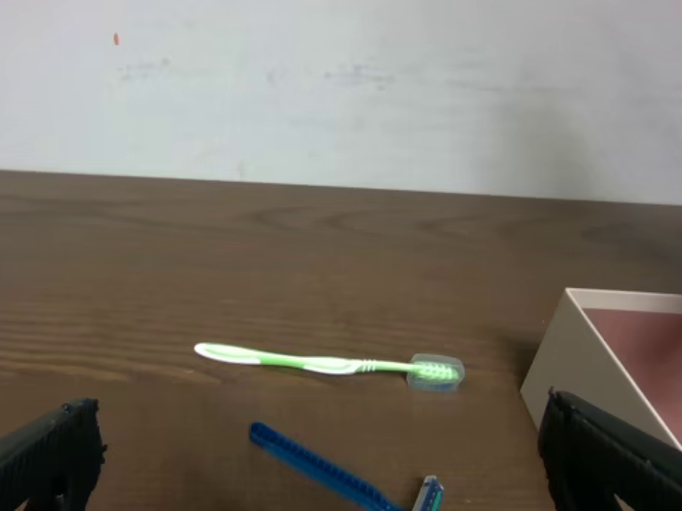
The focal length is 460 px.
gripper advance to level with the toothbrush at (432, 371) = 17.8 cm
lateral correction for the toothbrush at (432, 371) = right
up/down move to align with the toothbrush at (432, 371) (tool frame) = 13.7 cm down
